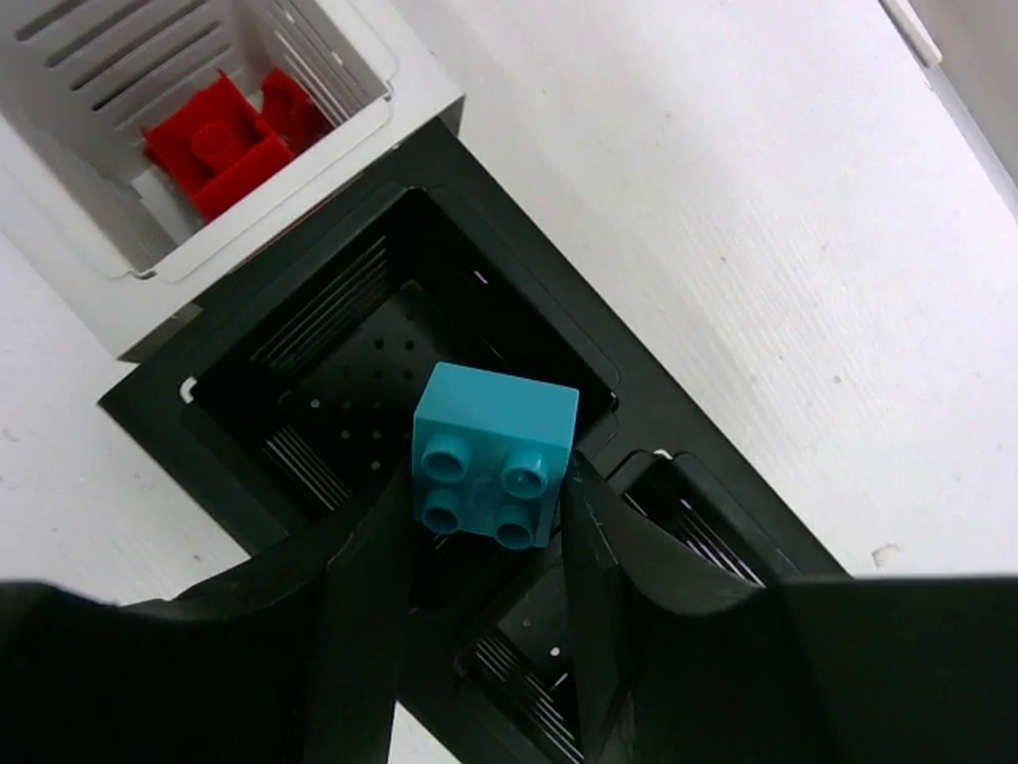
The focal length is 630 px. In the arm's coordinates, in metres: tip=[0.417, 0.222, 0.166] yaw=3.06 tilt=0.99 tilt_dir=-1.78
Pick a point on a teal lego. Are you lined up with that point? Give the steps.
Teal lego: at (493, 454)
Where the gripper would land if lowered vertically: (490, 467)
Error right in the image ≈ -0.003 m
Error up in the image ≈ 0.003 m
Image right, in the arm's axes = (cos(yaw), sin(yaw)) = (cos(3.06), sin(3.06)) = (-0.997, 0.082)
Image up, in the arm's axes = (-sin(yaw), cos(yaw)) = (-0.082, -0.997)
Move = error right · image right + error up · image up = -0.003 · (-0.997, 0.082) + 0.003 · (-0.082, -0.997) = (0.003, -0.003) m
New position = tip + move = (0.417, 0.222) + (0.003, -0.003) = (0.420, 0.219) m
Distance to move = √(0.003² + (-0.003)²) = 0.004 m
Lined up (within 0.02 m)? 0.004 < 0.02, so yes
